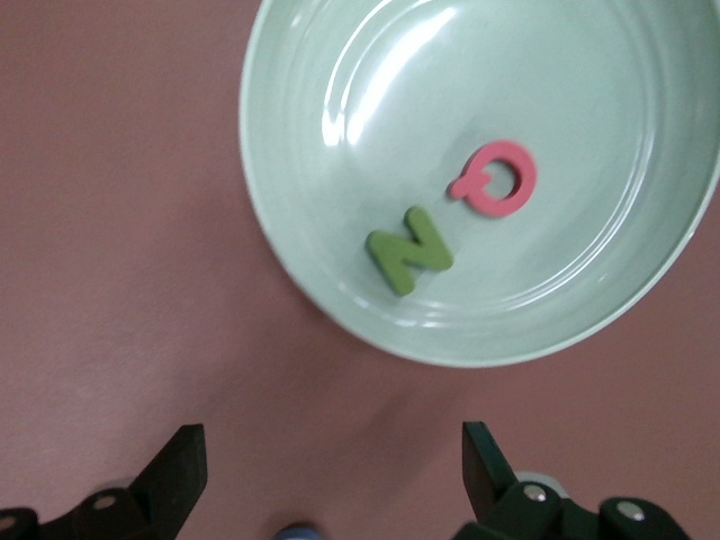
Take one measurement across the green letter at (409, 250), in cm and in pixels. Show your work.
True size ≈ 3.0 cm
Endpoints: (379, 269), (438, 233)
Size in the image = √((438 - 379)² + (269 - 233)²) = 69 px
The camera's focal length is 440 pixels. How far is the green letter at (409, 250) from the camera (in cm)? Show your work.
Depth = focal length · true size / size in the image = 440 · 3.0 / 69 = 19.1 cm
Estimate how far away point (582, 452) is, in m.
0.24
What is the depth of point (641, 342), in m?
0.23
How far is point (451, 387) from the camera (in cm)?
22.4
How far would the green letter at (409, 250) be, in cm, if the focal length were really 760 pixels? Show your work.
Depth = focal length · true size / size in the image = 760 · 3.0 / 69 = 33.0 cm
